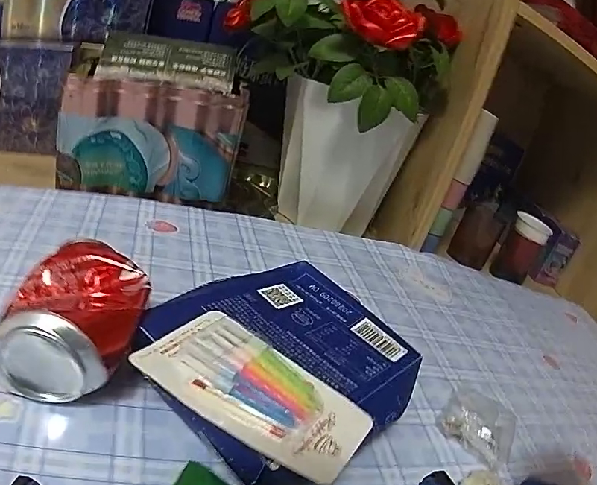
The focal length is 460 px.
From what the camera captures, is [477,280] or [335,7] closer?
[335,7]

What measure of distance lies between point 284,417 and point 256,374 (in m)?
0.03

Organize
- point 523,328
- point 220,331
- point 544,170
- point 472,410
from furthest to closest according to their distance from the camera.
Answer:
point 544,170, point 523,328, point 472,410, point 220,331

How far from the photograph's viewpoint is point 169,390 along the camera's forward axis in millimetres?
190

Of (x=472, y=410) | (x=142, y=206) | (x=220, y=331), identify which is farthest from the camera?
(x=142, y=206)

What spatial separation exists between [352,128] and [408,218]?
0.491 ft

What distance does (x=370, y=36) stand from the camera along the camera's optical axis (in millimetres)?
395

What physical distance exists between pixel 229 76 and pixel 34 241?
0.35 meters

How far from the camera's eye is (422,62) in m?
0.47

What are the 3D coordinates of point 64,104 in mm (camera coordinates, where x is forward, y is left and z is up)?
(426, 236, 158)

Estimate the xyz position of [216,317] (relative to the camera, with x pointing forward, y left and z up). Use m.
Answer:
(0.251, 0.046, -0.041)

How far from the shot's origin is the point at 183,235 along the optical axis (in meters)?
0.42

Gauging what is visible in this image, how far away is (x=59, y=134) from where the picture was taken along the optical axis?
441mm

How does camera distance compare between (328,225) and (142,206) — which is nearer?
(142,206)

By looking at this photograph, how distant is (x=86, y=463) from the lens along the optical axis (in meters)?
0.19

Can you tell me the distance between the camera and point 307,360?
252 millimetres

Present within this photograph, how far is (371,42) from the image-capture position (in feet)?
1.31

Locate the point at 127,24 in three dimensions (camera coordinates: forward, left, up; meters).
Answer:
(0.565, 0.221, 0.320)

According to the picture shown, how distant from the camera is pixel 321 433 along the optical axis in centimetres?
20.3

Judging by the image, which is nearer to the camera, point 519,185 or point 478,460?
point 478,460

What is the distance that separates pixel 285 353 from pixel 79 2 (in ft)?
1.87

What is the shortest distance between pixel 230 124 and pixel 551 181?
0.71 meters

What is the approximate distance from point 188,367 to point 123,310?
0.05m
